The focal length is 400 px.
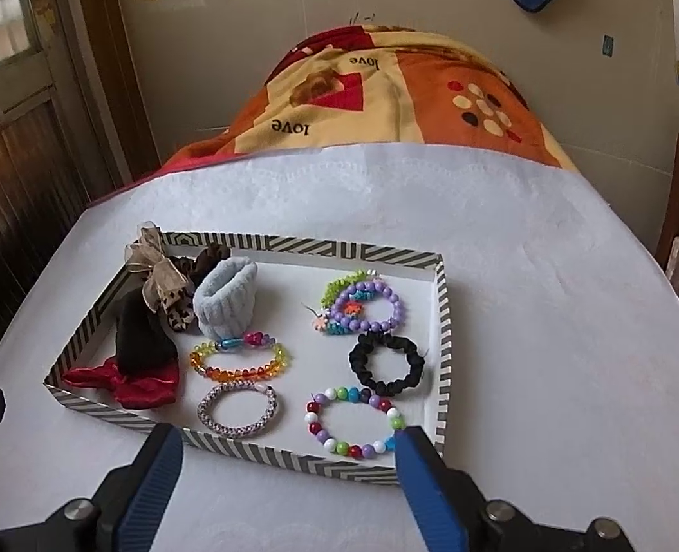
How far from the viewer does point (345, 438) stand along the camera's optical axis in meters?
0.274

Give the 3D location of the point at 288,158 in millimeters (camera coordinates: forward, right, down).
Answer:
(504, -64, -156)

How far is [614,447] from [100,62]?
0.969 m

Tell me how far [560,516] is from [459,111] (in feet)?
1.792

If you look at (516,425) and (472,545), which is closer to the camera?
(472,545)

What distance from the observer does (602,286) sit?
0.412 meters

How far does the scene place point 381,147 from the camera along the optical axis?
0.499 m

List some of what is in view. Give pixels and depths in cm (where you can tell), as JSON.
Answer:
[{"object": "multicolour bead bracelet", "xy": [353, 421]}, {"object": "black scrunchie", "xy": [387, 363], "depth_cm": 32.9}, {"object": "white table cover", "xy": [529, 288], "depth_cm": 40.6}, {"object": "orange patterned blanket", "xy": [400, 95], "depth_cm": 58.4}, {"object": "striped-rim white tray", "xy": [443, 339], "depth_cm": 31.9}, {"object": "silver bracelet", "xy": [237, 408]}]

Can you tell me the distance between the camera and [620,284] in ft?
1.367

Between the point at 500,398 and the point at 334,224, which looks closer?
the point at 500,398

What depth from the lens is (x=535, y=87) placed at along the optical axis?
27.32 inches

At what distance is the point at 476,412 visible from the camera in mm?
293

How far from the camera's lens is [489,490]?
242 mm

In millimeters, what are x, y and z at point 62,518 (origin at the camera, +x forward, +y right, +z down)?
(56, -58, 50)

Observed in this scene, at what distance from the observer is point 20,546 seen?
47mm

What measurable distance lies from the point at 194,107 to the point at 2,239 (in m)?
0.496

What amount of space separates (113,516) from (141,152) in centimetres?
89.5

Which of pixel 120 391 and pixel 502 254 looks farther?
pixel 502 254
